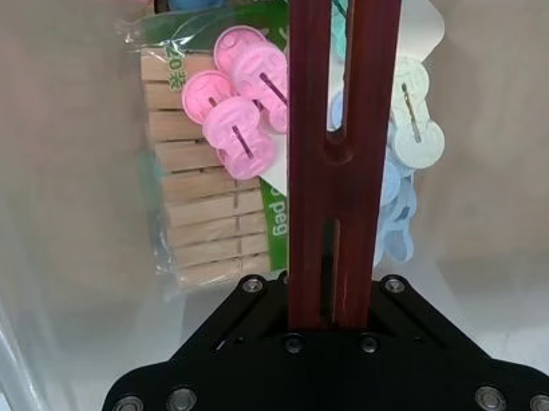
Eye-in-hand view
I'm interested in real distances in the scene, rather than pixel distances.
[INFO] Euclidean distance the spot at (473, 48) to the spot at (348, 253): 24.5 cm
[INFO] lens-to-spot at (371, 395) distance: 11.4 cm
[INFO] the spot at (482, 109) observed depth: 33.6 cm
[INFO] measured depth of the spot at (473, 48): 31.6 cm
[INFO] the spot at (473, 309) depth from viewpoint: 41.4 cm
